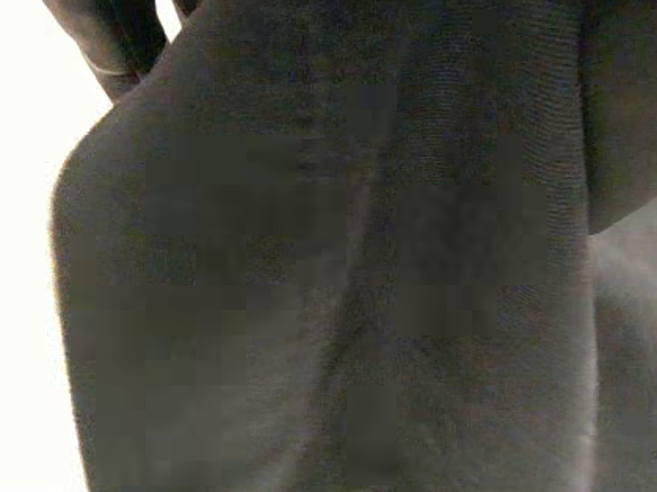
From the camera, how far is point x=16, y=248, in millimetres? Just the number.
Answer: 666
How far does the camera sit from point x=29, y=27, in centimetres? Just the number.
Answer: 60.8
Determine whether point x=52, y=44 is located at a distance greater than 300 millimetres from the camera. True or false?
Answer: True.
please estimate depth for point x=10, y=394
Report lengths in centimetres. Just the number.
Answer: 58.1
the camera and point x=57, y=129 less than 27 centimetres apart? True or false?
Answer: False.
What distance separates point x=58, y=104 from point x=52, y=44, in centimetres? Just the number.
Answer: 5.5
